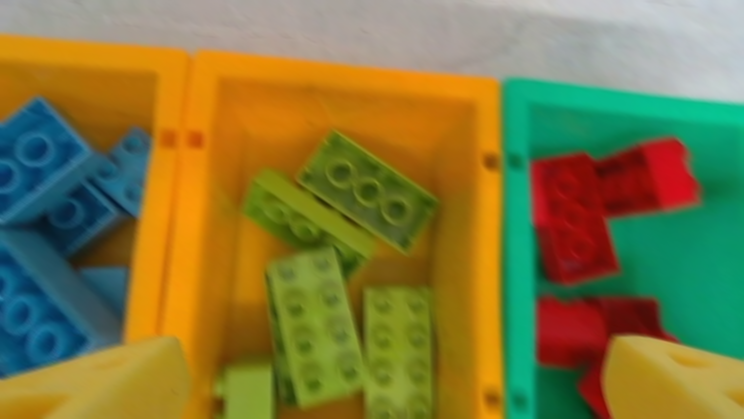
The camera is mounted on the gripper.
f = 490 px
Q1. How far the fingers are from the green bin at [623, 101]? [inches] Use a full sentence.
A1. From the end effector fingertips to the green bin at [623, 101] it is 6.5 inches.

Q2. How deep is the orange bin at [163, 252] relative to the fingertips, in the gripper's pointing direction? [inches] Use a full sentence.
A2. Ignoring sideways offset, the orange bin at [163, 252] is ahead of the fingertips along the gripper's pointing direction by 2.8 inches.

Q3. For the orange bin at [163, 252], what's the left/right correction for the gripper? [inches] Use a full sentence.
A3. To be in line with the orange bin at [163, 252], the fingertips should slide 3.1 inches left.

